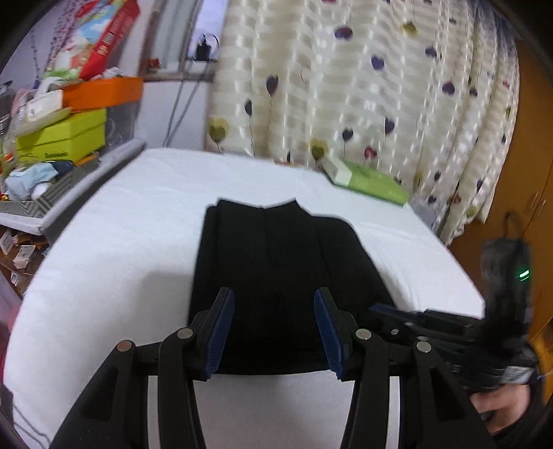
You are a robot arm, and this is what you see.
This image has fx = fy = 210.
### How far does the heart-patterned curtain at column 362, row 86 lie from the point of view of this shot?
0.467 meters.

